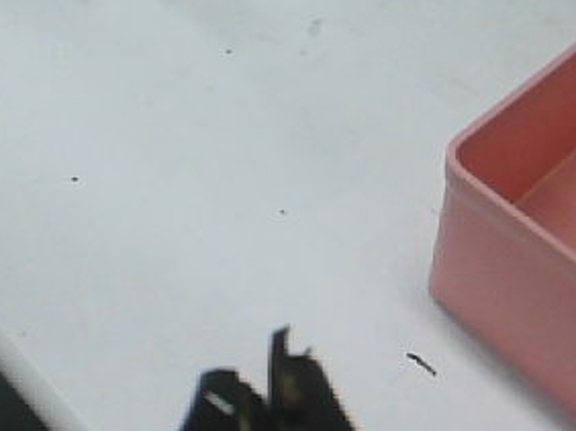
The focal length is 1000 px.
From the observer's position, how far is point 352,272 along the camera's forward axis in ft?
1.62

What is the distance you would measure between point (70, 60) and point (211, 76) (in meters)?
0.08

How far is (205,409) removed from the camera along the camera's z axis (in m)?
0.10

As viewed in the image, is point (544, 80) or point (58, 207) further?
point (58, 207)

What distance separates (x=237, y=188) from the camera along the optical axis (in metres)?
0.52

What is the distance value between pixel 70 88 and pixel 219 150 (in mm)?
91

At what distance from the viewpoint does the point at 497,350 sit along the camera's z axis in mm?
469

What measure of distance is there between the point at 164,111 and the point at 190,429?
0.45 meters

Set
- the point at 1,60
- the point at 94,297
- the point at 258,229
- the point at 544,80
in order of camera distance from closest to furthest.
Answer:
the point at 544,80 < the point at 94,297 < the point at 258,229 < the point at 1,60

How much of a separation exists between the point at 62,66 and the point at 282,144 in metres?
0.13

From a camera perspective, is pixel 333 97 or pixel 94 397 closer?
pixel 94 397

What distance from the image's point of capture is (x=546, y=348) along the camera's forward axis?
0.43 m

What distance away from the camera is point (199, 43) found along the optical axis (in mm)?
571

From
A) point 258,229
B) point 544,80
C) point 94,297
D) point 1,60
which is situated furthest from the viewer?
point 1,60

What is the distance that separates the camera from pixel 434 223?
1.685ft

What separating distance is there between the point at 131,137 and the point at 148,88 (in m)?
0.04

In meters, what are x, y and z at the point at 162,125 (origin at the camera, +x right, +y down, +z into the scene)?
(-0.067, -0.048, 0.534)

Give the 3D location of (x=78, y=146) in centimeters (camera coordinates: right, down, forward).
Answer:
(-11.0, -3.6, 52.1)

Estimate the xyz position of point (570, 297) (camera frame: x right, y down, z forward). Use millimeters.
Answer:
(109, 31, 397)

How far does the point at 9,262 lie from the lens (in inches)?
18.82

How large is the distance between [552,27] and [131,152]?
0.859ft

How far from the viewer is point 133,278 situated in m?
0.48
